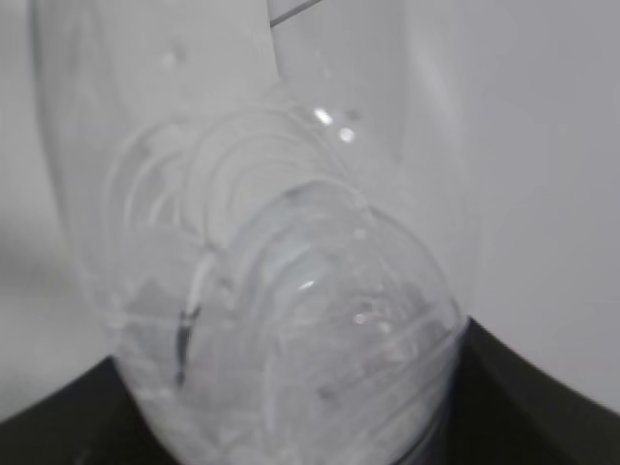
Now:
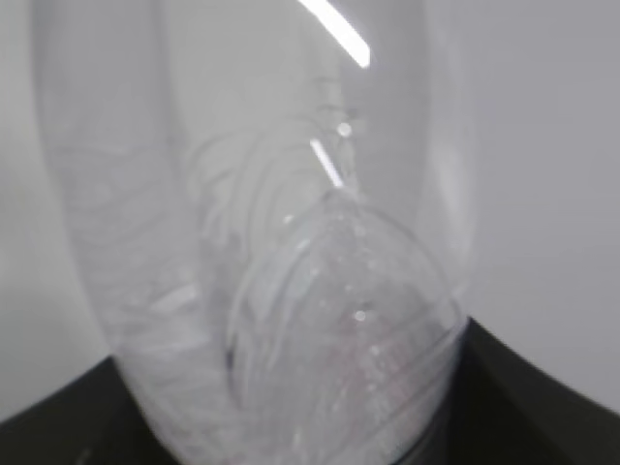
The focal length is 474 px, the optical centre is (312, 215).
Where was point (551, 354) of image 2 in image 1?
out of view
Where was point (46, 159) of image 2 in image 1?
[136, 248]
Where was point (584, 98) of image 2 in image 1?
out of view
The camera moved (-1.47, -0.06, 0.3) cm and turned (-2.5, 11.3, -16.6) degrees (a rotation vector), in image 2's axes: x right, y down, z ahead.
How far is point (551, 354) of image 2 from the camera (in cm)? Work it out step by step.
Match in image 1: out of view, so can't triangulate
Estimated depth ~ 28.6 cm
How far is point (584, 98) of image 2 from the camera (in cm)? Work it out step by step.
Match in image 1: out of view, so can't triangulate
Estimated depth ~ 28.2 cm
